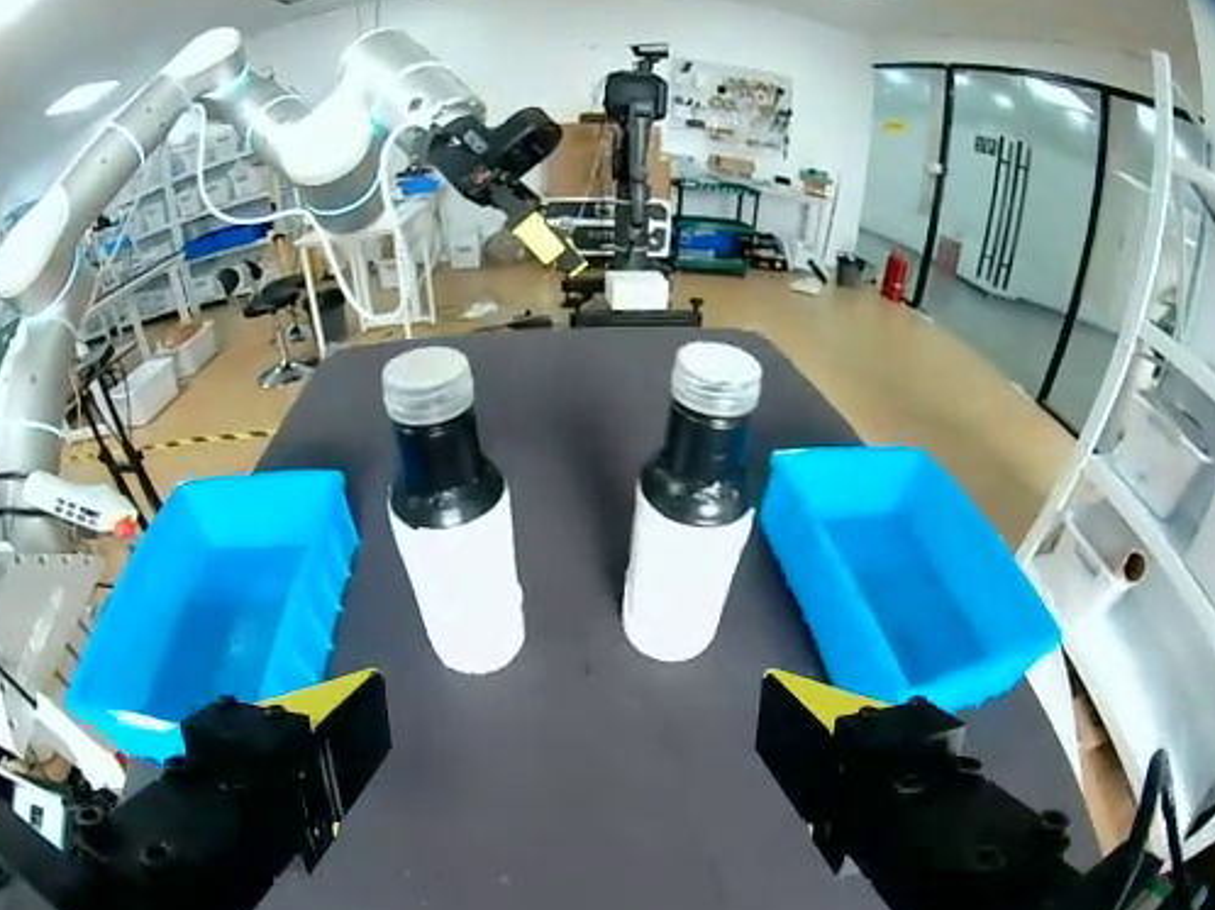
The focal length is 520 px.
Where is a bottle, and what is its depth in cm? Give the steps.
Location: (691, 496)
Endpoints: (639, 495), (752, 509)
Apparent size = sqrt((752 - 639)^2 + (509 - 495)^2) = 114 px
Physical size ≈ 5.9 cm
Depth = focal length * physical size / apparent size = 520 * 5.9 / 114 = 26.9 cm
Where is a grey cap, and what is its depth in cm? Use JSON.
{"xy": [425, 381], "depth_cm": 20.0}
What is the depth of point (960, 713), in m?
0.276
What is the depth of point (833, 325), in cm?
290.5
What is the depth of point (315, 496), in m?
0.354
